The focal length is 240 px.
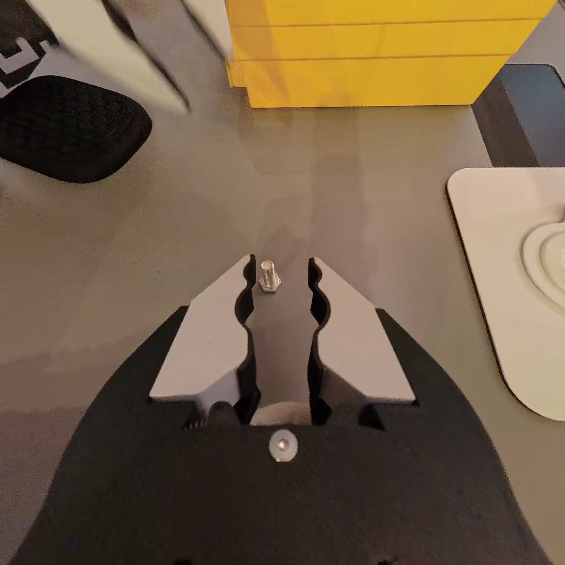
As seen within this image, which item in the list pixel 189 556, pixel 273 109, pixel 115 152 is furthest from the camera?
pixel 273 109

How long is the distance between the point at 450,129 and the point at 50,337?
0.445 meters

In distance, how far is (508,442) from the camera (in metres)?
0.160

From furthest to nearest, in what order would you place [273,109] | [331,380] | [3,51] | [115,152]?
[3,51] → [273,109] → [115,152] → [331,380]

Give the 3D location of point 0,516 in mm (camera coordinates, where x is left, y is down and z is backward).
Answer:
(181, 150, -152)

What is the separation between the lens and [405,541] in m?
0.038

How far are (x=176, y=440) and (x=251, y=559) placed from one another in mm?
24

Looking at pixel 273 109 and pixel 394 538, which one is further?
pixel 273 109

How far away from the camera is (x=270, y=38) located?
223 mm

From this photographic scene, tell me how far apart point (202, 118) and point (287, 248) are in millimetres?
207

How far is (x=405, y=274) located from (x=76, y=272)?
29.5cm

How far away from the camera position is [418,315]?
0.635ft

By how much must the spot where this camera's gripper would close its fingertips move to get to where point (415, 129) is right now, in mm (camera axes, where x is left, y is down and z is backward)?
(-151, -160, -118)

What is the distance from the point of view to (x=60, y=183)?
254mm

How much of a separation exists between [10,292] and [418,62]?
0.445 m

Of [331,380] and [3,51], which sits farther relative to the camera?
[3,51]

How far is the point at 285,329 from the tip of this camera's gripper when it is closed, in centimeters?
6.7

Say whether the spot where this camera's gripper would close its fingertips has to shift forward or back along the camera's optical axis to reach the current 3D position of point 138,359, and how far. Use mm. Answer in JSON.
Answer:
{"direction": "back", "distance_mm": 80}

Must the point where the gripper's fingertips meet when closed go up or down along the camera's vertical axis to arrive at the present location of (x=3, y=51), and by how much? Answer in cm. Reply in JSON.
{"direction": "up", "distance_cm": 44.6}

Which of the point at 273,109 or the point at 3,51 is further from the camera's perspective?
the point at 3,51

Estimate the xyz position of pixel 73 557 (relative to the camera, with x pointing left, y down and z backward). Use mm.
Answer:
(32, 42, -36)

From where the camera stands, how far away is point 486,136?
0.264m

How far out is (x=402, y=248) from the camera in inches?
8.52

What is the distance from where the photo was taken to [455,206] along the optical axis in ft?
0.743

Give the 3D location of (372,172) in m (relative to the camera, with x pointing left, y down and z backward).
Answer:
(-0.094, -0.116, -0.250)

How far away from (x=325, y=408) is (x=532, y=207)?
0.267m

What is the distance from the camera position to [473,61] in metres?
0.239
